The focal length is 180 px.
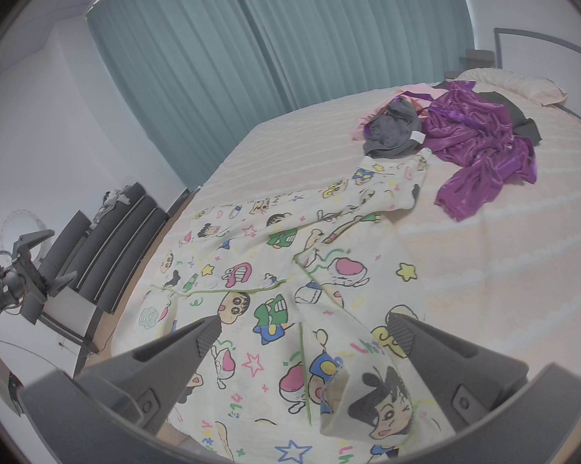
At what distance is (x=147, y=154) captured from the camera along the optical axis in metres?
1.59

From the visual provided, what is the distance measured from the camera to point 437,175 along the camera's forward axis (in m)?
0.23

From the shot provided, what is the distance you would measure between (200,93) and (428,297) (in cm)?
200.4

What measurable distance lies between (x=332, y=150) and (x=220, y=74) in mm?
1526

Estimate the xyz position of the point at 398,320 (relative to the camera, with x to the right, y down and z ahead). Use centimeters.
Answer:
(5.7, 4.7, 7.9)

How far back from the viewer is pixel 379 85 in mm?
1085

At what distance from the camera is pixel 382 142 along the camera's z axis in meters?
0.32

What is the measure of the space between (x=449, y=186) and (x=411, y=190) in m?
0.06

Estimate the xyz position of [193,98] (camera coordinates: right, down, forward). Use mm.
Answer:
(-933, -1246, 1318)

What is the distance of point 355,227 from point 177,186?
242.2cm

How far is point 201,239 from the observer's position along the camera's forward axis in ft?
1.19

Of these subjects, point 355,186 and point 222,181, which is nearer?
point 355,186

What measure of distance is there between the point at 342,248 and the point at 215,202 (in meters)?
0.41

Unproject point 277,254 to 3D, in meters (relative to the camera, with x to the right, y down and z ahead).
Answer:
(-0.018, 0.031, 0.246)

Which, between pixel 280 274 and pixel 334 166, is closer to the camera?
pixel 280 274

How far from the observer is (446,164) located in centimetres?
24.3

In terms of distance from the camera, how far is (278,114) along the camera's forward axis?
140.6cm

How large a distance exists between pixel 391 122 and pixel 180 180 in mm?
2426

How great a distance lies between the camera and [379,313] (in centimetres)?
13.9

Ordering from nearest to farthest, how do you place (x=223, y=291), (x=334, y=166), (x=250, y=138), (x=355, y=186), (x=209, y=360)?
(x=209, y=360) → (x=223, y=291) → (x=355, y=186) → (x=334, y=166) → (x=250, y=138)

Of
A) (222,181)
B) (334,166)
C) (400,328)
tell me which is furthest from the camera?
(222,181)

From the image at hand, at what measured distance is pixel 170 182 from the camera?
191.4 centimetres
